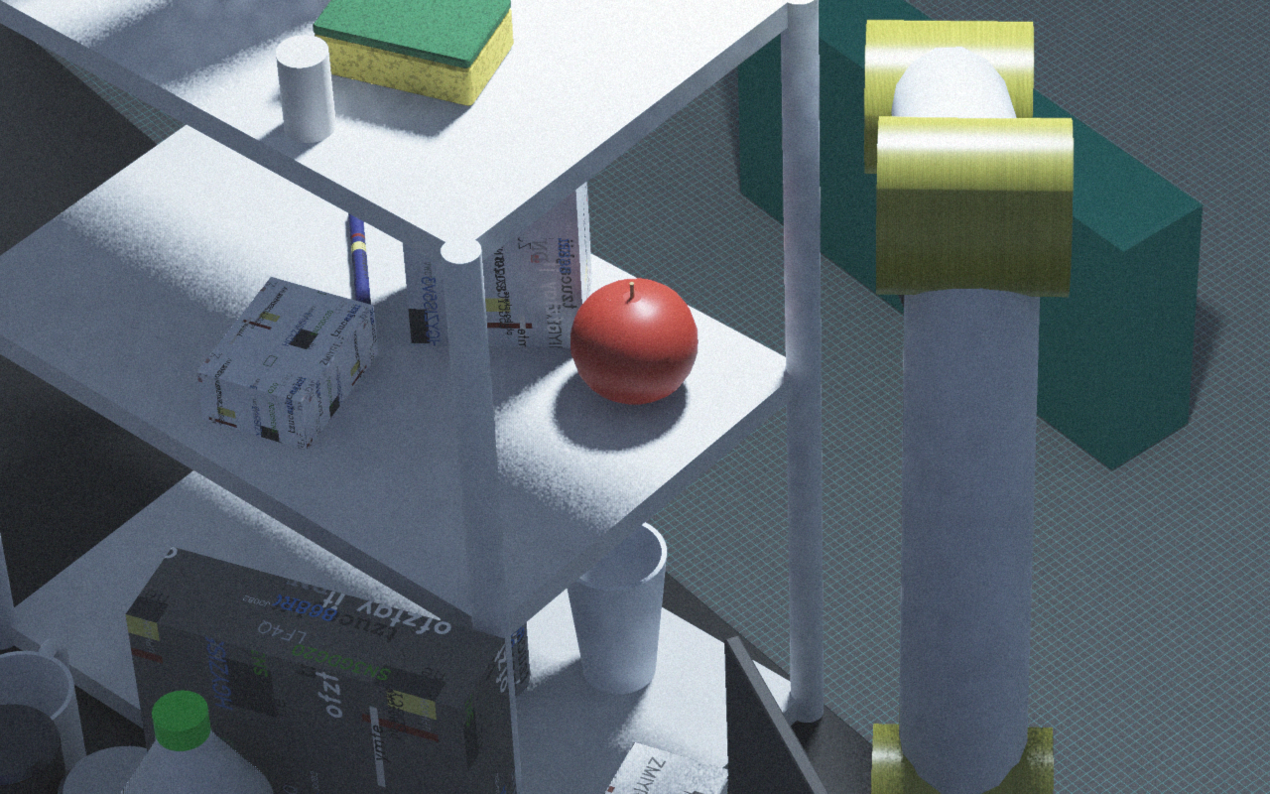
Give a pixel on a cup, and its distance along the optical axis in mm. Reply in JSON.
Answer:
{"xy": [621, 613], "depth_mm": 2708}

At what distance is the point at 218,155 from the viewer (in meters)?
2.742

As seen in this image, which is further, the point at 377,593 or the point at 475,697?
the point at 377,593

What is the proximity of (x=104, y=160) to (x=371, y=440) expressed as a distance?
2.386 feet

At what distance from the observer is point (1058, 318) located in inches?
163.30

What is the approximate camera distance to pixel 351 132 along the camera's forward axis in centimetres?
231.8

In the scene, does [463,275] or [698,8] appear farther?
[698,8]

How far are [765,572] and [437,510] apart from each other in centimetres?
163.4

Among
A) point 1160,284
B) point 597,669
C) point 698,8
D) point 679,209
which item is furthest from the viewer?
point 679,209

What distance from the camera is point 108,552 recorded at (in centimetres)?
287.7

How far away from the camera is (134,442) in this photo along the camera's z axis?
9.778 feet

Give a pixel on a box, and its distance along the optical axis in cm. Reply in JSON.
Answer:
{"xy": [288, 362], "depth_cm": 253.8}

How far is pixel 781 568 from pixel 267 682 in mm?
1728

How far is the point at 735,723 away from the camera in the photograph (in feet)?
7.462

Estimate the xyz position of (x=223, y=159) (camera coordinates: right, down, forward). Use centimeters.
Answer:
(-25.6, -14.8, 273.9)

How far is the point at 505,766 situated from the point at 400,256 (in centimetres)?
36.1

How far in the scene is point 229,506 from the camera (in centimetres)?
290.5

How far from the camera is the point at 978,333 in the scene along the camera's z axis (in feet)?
7.528

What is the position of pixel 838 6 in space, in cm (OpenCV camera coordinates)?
(19.8, -38.0, 428.8)
